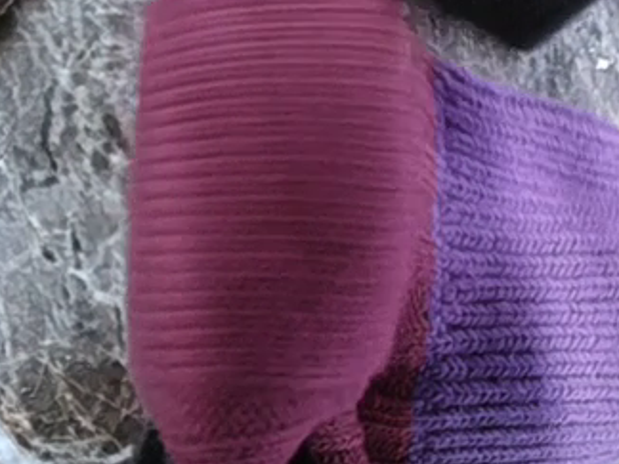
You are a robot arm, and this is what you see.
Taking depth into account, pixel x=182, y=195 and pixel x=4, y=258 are 3.7 centimetres apart.
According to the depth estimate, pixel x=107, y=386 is 9.5 centimetres from the camera.
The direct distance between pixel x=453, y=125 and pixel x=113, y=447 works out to 7.3 centimetres.
